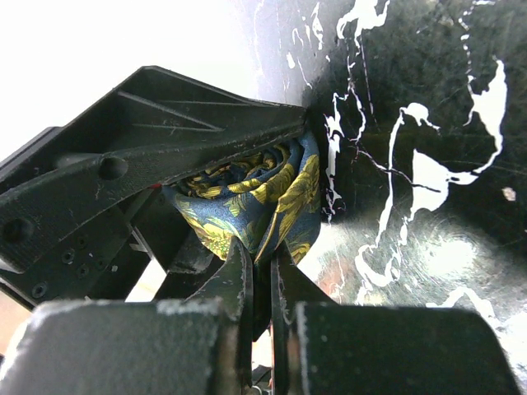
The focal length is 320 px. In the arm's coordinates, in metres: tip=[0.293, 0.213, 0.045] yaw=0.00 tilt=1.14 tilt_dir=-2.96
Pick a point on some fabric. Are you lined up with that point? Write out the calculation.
Fabric: at (260, 197)
Spot straight below the gripper: (307, 223)
Offset right in the picture ≈ -0.005 m
Offset up in the picture ≈ 0.031 m
Picture right, in the arm's axes = (cos(yaw), sin(yaw)) = (cos(0.00), sin(0.00)) = (1.000, 0.000)
Picture up, in the arm's axes = (-sin(yaw), cos(yaw)) = (0.000, 1.000)
Move = offset right * picture right + offset up * picture up = -0.005 * (1.000, 0.000) + 0.031 * (0.000, 1.000) = (-0.005, 0.031) m
New position = tip + move = (0.293, 0.213) + (-0.005, 0.031) = (0.288, 0.244) m
Distance to move = sqrt((-0.005)^2 + 0.031^2) = 0.031 m
Lined up (within 0.02 m)? 0.031 >= 0.02, so no
